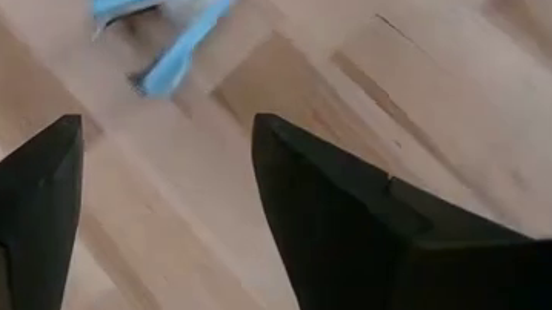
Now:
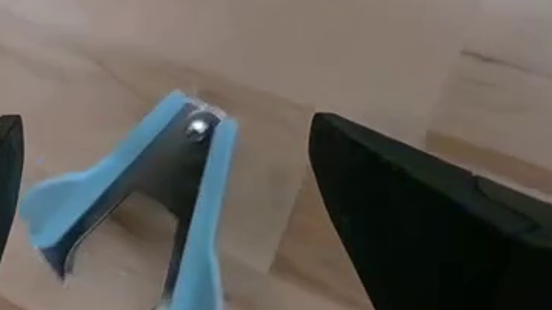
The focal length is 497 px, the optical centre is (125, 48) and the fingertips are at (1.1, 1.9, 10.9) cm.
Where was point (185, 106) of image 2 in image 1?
out of view
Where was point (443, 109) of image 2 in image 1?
[352, 42]
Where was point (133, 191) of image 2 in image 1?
[160, 4]
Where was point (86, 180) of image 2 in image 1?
out of view
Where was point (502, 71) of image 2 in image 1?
[394, 34]
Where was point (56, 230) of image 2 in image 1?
[108, 3]
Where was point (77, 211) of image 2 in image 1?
out of view
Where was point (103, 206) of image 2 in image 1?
[141, 3]
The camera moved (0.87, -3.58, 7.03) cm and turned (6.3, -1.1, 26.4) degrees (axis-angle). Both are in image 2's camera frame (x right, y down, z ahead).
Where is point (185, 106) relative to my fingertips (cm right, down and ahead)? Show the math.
Match in image 1: out of view, so can't triangulate
Estimated depth ≈ 12.6 cm
Right of the camera = (x - centre x) · depth / focal length = (185 - 125) · 12.6 / 497 = 1.5 cm
Down from the camera = (y - centre y) · depth / focal length = (106 - 48) · 12.6 / 497 = 1.5 cm
From the fingertips = (right, down, depth) - fingertips = (1.5, 1.5, 12.6) - (1.1, 1.9, 10.9) = (0.4, -0.4, 1.7) cm
Is that point where the fingertips would close? no
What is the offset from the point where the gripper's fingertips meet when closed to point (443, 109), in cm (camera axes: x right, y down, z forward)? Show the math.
Match in image 1: (352, 42)
Lens distortion: small
With the camera's turn undone = (352, 42) rotated by (-6.3, 1.1, -26.4) degrees = (348, -8)
Parallax in y = -8 - 109 = -117 px
Pixels from centre = -8 - 48 = -56 px
Depth = (focal length · move down - pixels from centre · move ahead) / parallax = (497 · (-3.58) - (-56) · 7.03) / (-117) = (-1779.26 - (-393.68)) / (-117) = -1385.58 / (-117) = 11.8 cm
Right of the camera = (x - centre x) · depth / focal length = (443 - 125) · 11.8 / 497 = 7.6 cm
Down from the camera = (y - centre y) · depth / focal length = (109 - 48) · 11.8 / 497 = 1.4 cm
From the fingertips = (right, down, depth) - fingertips = (7.6, 1.4, 11.8) - (1.1, 1.9, 10.9) = (6.5, -0.5, 0.9) cm
Is that point where the fingertips would close? no
